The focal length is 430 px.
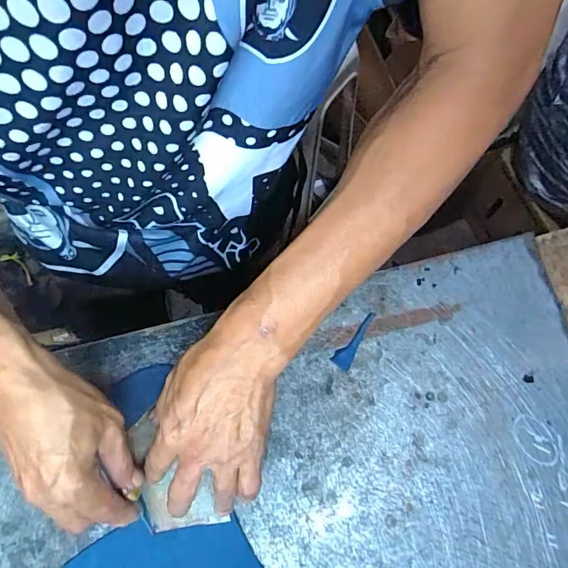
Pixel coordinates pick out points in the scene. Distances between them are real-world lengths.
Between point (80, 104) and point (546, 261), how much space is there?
45.0cm

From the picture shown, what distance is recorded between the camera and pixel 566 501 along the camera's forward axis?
1.250 feet

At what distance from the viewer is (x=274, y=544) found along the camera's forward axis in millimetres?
352

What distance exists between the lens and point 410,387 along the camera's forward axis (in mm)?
402

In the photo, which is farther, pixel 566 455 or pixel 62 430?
pixel 566 455

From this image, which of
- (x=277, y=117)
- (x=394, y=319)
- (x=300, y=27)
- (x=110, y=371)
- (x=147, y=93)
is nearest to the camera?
(x=300, y=27)

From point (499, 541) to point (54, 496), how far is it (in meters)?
0.355

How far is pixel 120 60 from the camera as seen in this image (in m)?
0.218

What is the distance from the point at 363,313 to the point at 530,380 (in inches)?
6.51

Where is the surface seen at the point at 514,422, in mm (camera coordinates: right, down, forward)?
(208, 126, 400)

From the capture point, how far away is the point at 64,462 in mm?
263

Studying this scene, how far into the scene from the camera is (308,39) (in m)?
0.224

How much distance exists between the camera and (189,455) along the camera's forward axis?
0.292 m

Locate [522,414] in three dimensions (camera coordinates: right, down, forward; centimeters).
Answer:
(21.6, 11.9, 40.1)

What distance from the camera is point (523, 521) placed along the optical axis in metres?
0.376

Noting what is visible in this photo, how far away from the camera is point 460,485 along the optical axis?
1.251ft

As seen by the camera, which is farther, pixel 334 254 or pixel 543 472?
pixel 543 472

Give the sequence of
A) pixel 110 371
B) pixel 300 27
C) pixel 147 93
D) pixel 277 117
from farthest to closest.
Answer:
1. pixel 110 371
2. pixel 277 117
3. pixel 147 93
4. pixel 300 27

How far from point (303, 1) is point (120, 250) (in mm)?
334

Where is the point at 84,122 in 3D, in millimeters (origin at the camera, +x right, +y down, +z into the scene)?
(-122, -99, 254)

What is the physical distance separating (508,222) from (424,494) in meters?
1.108

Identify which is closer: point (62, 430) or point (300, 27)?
point (300, 27)

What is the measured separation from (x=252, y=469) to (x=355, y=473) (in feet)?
0.380
